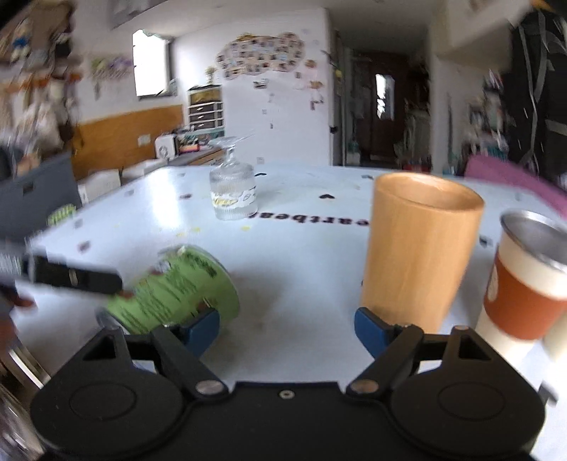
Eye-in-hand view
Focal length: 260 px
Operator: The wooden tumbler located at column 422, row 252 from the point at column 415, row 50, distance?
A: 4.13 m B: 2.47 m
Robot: A
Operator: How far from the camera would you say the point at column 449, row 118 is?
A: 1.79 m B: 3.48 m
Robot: A
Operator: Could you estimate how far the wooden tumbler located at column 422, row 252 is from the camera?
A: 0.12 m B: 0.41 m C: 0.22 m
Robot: A
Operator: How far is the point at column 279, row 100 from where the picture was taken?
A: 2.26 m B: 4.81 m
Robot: A
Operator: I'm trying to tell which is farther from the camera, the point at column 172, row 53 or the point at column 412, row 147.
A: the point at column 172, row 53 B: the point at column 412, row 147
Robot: B
